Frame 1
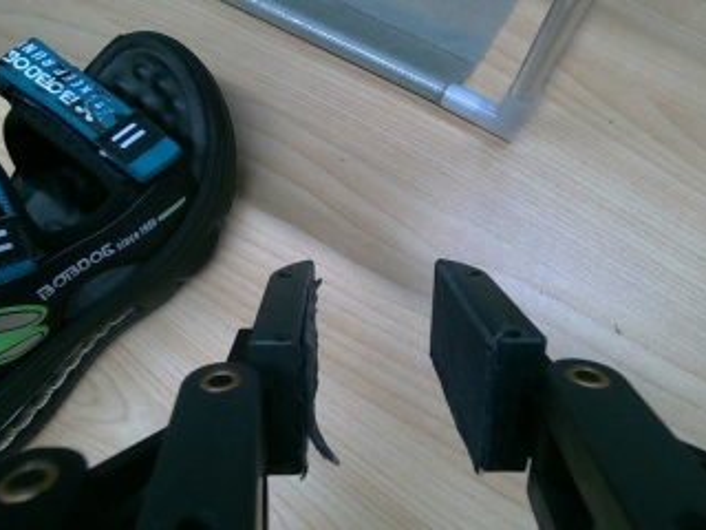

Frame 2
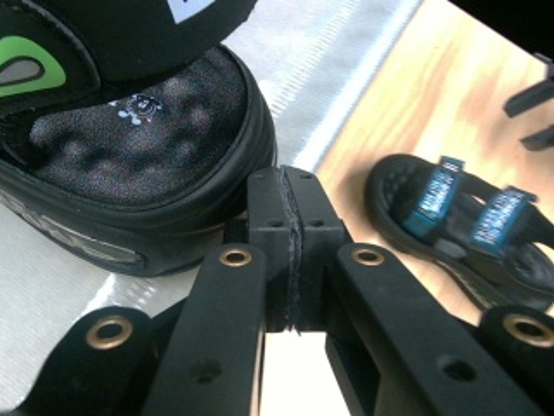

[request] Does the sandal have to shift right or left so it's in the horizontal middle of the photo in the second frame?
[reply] Left
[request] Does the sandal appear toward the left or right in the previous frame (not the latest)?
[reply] Left
